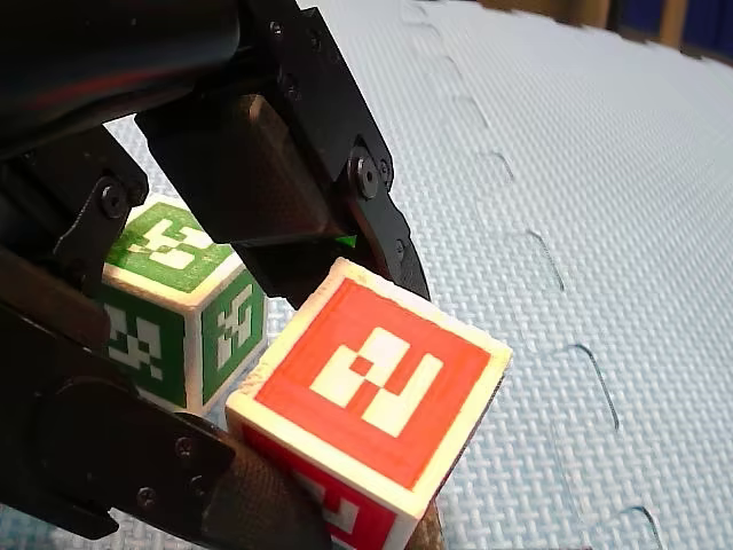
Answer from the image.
Could you check if the green cube at x=172, y=297 is closer to the camera than 0.35 m?
(A) No
(B) Yes
B
Please give distance of the spot at x=586, y=525 from the green cube at x=172, y=297.
(A) 0.192 m
(B) 0.367 m
(C) 0.100 m
(D) 0.704 m
C
I need to know: is the spot at x=454, y=33 over 0.5 m from the camera?
(A) No
(B) Yes
A
Between the spot at x=685, y=313 and the spot at x=454, y=33, what's the distance?
(A) 0.116 m
(B) 1.064 m
(C) 0.508 m
(D) 0.243 m
D
So which is further, the spot at x=592, y=281 or the spot at x=411, y=131?
(A) the spot at x=411, y=131
(B) the spot at x=592, y=281
A
Estimate the distance from the camera to the spot at x=715, y=240.
(A) 0.256 m
(B) 0.374 m
A
How far off is the spot at x=341, y=40 from whoever took this picture?
(A) 0.374 m
(B) 0.087 m
(C) 0.181 m
(D) 0.774 m
A
